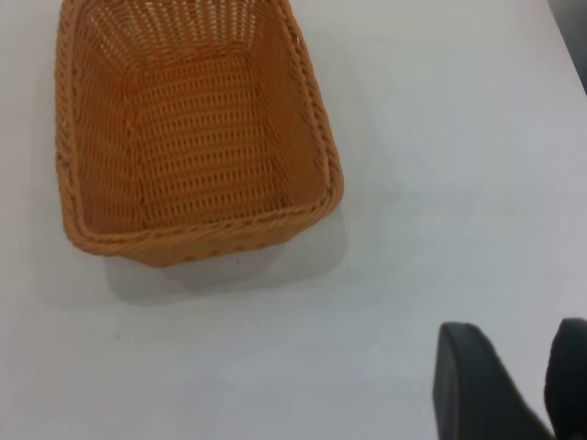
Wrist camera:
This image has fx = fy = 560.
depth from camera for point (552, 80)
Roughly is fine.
22 in
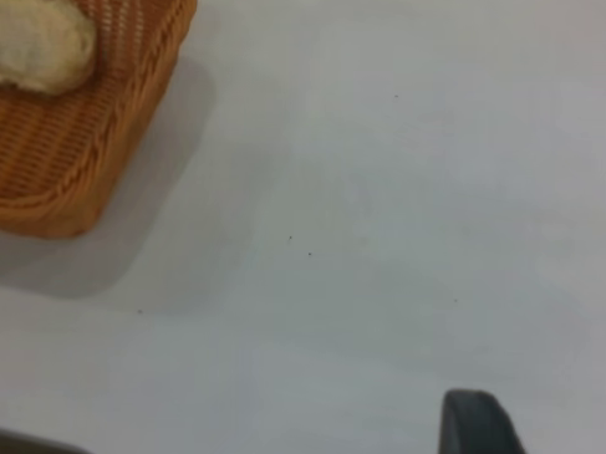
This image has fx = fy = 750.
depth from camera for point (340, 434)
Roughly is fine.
16 in
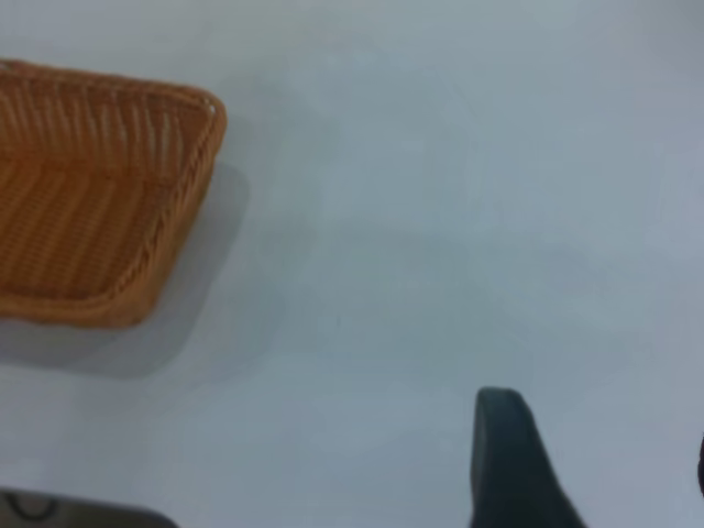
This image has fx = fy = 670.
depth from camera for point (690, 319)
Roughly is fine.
19 in
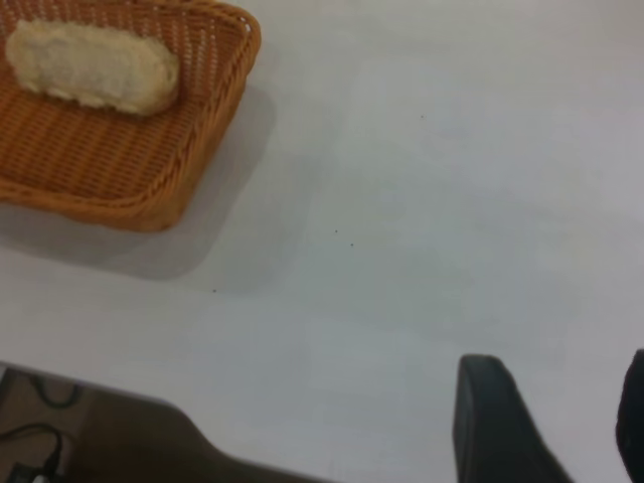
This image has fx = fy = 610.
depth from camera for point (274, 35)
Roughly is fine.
23 in
